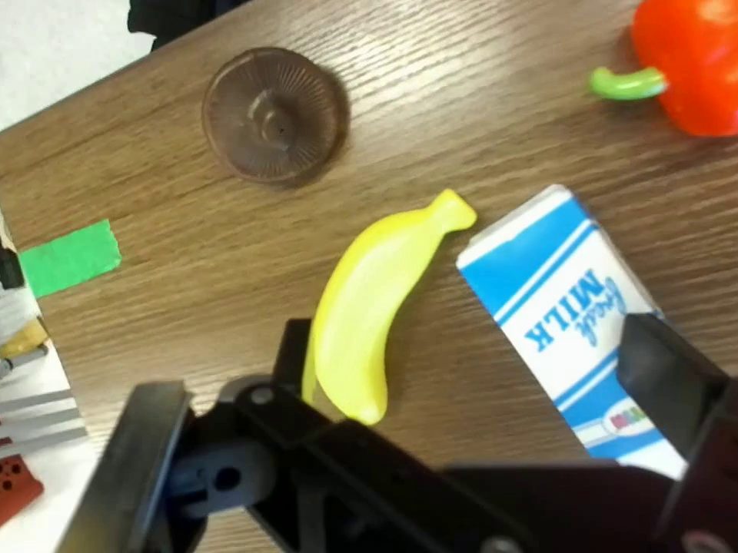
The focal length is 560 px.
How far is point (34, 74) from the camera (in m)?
1.213
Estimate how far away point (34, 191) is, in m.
0.277
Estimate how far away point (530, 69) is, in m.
0.200
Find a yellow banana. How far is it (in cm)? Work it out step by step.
Location: (369, 306)
Edges: (331, 401), (422, 208)
Apparent size = sqrt((422 - 331)**2 + (401 - 208)**2) = 213 px
True size ~ 8.3 cm
Distance from the camera = focal length * true size / apparent size = 560 * 8.3 / 213 = 21.8 cm
